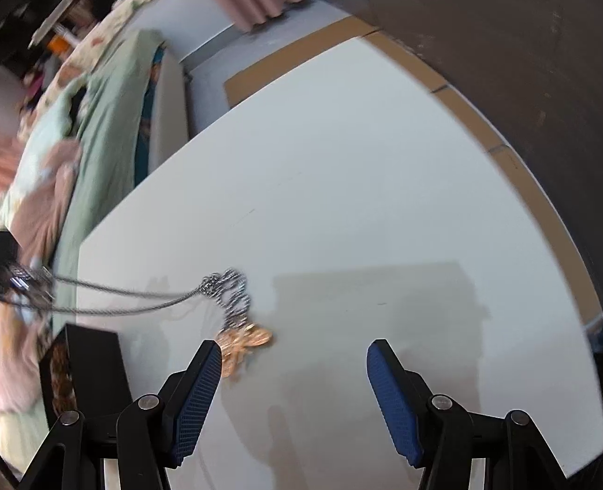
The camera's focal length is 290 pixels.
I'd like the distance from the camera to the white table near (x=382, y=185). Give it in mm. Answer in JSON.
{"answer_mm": 161}
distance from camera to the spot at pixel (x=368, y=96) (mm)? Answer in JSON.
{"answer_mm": 187}
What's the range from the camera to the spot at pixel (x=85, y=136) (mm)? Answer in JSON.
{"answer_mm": 559}
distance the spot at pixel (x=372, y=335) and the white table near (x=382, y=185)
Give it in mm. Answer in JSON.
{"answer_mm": 84}
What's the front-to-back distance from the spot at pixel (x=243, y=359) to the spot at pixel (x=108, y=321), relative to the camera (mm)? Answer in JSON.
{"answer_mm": 75}
